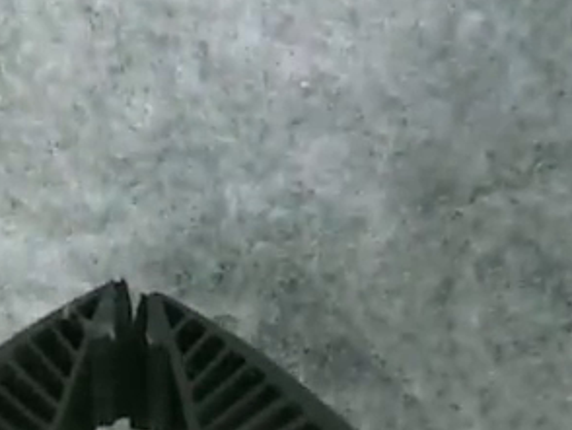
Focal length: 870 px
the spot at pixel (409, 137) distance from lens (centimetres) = 15
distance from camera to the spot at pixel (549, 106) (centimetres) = 15
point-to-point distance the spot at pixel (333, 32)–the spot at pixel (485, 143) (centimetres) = 3
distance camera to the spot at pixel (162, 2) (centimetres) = 15
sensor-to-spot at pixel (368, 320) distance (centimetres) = 15
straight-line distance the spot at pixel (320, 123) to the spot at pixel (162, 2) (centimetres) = 3
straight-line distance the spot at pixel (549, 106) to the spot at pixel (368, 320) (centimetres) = 5
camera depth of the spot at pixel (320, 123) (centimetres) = 15
